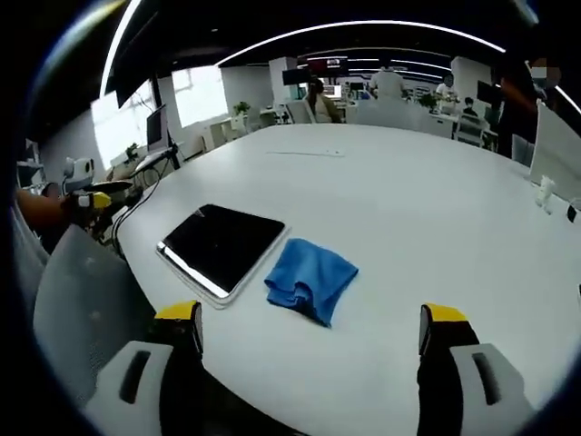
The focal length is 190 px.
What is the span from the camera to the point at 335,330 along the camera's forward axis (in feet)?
0.53

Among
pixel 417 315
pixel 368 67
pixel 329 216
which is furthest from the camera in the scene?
pixel 368 67

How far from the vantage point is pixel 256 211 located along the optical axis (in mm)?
344

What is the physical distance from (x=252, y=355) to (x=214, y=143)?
4326 millimetres

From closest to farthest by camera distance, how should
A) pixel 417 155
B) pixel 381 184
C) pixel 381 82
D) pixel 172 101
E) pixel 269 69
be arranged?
pixel 381 184 < pixel 417 155 < pixel 381 82 < pixel 172 101 < pixel 269 69

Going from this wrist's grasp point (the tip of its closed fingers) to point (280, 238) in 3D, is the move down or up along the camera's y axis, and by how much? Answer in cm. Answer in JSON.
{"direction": "up", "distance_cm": 3.1}

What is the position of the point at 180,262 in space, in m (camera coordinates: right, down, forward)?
(-0.187, 0.065, 0.250)

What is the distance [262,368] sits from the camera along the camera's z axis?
136 millimetres

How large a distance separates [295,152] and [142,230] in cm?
52.5

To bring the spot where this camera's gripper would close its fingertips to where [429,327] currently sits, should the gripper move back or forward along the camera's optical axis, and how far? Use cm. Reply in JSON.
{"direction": "back", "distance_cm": 5.8}

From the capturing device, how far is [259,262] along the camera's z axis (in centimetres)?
24.1

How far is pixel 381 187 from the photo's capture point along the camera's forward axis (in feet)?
1.21

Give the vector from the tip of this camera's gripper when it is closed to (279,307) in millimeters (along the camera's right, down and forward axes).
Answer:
(-34, 37, 62)

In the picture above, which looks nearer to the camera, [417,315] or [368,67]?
[417,315]

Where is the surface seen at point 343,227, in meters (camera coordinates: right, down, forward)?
(0.065, 0.009, 0.283)

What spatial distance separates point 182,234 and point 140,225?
8.61 inches

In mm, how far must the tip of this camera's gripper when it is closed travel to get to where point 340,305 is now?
72

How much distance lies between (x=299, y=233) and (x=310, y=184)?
160mm

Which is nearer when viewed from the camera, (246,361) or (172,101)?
(246,361)

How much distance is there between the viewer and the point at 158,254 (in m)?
0.28

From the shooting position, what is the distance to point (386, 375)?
115mm

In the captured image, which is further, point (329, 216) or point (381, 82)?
point (381, 82)

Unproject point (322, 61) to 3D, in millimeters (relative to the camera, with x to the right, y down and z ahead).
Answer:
(426, -3090, 2714)

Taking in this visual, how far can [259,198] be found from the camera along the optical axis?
382 millimetres

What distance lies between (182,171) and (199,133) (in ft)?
12.79

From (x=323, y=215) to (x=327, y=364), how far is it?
0.733 ft

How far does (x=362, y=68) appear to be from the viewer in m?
3.67
